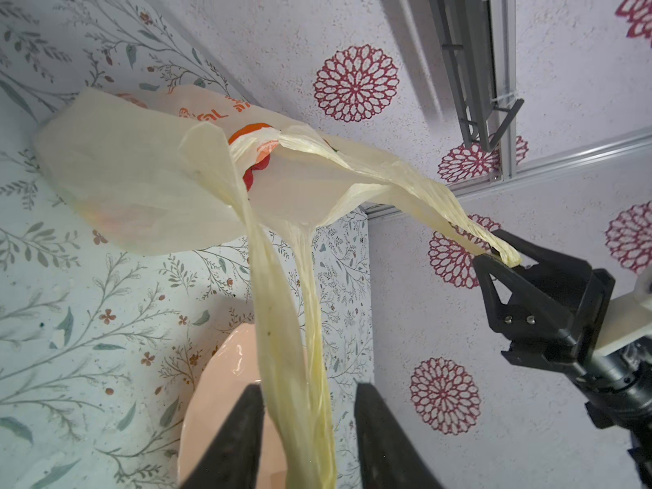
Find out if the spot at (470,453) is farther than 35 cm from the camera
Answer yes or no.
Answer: yes
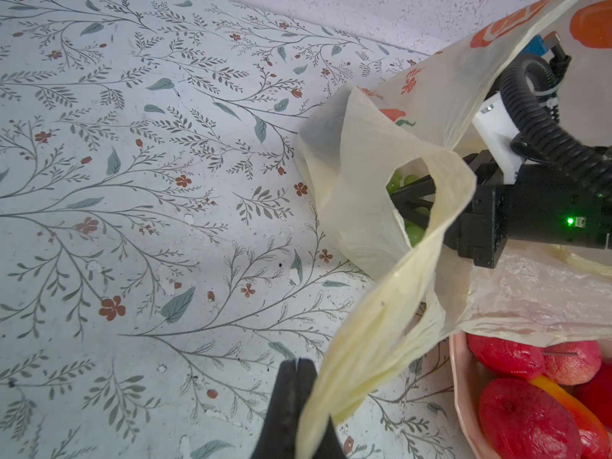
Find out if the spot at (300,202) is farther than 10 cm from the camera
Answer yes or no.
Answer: yes
